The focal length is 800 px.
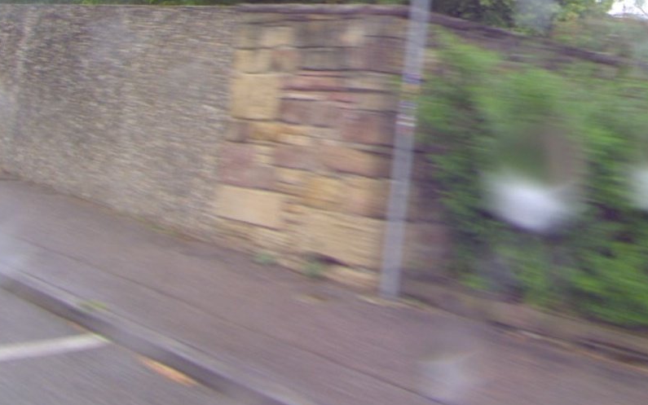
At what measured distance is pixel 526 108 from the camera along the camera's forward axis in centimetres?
568

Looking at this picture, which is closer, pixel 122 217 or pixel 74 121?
pixel 122 217

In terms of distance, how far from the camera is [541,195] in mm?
5711

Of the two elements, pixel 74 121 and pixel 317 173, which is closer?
pixel 317 173

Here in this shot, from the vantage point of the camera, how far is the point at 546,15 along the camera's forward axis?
2046 centimetres

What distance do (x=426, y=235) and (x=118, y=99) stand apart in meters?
4.44

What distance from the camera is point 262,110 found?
7379 mm

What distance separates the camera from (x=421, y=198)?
649cm

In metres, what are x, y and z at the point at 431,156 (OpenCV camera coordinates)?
(0.86, -0.34, 6.38)

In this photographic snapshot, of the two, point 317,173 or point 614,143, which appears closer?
point 614,143

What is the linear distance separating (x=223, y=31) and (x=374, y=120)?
2477 mm

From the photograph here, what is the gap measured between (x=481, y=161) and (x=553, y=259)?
898mm

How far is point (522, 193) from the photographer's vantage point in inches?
228

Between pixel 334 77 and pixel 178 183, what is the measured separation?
2423 millimetres

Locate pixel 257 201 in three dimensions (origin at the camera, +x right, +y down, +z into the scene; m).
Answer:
(-0.57, -0.02, 7.37)

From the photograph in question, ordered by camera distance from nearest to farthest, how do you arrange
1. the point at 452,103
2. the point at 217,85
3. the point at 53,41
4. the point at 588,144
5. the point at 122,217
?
the point at 588,144, the point at 452,103, the point at 217,85, the point at 122,217, the point at 53,41

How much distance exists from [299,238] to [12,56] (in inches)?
264

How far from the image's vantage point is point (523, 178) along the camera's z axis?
5528 millimetres

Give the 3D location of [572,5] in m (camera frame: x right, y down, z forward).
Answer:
(6.62, -5.06, 20.46)

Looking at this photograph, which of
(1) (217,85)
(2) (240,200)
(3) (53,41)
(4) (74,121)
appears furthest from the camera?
(3) (53,41)

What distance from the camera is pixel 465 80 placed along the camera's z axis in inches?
230

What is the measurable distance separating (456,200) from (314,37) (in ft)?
5.96

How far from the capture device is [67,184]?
33.2ft
